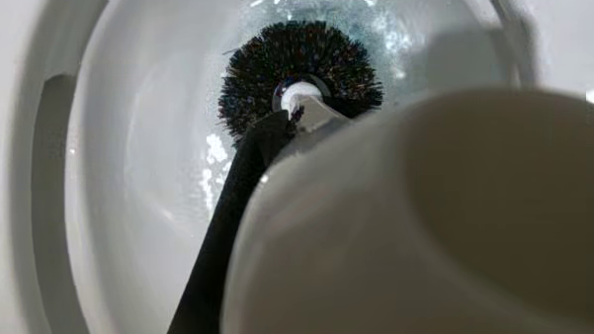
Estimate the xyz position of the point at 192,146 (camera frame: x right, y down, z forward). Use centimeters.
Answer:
(-7.9, -1.5, 47.1)

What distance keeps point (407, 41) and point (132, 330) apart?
0.904 feet

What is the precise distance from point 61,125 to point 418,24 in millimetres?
236

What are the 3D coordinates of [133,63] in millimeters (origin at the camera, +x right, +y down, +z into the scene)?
(-110, -69, 420)

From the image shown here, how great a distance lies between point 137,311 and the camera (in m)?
0.441

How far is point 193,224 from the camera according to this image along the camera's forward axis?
1.553 feet

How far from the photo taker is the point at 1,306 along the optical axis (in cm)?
35.7

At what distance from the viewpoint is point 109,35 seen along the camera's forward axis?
39.0 cm

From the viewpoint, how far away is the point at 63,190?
1.315 ft

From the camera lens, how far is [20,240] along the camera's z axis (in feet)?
1.188

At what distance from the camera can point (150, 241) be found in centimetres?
45.8

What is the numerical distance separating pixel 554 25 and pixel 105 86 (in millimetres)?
271

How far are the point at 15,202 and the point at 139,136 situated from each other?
4.41 inches

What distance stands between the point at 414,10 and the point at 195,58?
0.157 m

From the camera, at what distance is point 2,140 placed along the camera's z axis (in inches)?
13.44

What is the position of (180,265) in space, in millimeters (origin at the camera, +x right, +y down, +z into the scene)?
(-88, 73, 467)

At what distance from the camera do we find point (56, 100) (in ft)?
1.233
